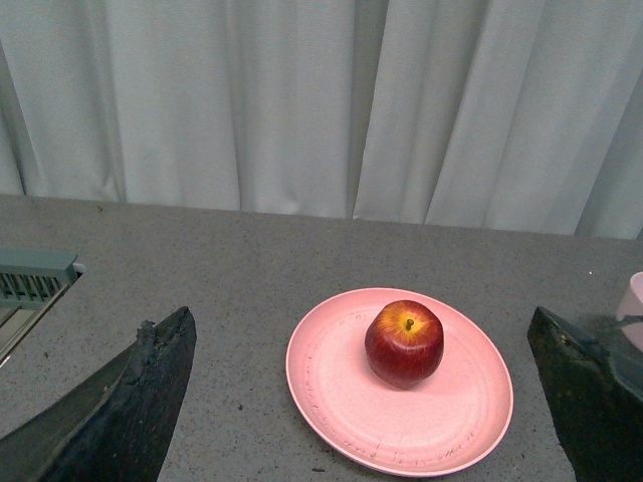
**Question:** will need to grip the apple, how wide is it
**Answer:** 7.5 cm

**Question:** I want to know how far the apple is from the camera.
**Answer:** Approximately 38.4 cm.

